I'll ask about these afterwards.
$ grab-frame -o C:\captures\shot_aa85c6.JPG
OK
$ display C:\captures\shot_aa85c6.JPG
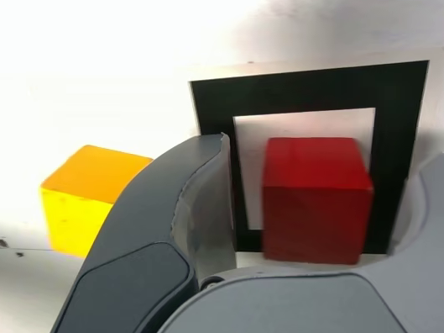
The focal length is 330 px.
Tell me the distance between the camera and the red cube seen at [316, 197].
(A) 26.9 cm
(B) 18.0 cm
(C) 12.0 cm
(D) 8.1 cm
C

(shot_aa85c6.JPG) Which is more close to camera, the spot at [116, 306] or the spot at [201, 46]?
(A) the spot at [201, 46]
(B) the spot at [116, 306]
B

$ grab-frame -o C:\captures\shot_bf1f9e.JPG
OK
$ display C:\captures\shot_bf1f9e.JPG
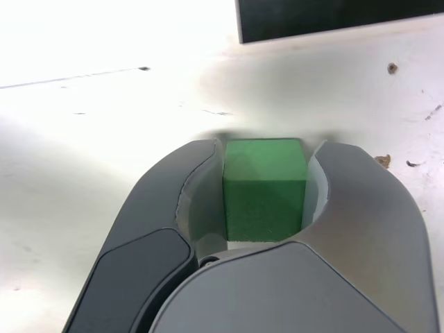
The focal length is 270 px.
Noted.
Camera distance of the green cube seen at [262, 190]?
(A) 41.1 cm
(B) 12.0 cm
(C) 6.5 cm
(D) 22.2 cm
B

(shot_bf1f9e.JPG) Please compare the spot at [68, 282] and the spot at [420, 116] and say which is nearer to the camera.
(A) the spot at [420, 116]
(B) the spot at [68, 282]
A

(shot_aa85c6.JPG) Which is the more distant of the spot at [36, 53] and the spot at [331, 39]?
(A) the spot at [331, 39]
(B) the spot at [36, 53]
B

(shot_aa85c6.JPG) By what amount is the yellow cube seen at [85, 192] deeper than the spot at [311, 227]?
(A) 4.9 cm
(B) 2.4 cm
B

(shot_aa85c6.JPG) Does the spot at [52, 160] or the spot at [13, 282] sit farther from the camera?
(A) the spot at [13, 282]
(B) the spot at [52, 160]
A

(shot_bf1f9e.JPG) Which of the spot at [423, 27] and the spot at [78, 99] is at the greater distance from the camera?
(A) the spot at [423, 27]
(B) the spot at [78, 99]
B

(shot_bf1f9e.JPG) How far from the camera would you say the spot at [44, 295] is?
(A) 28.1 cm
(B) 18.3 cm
A

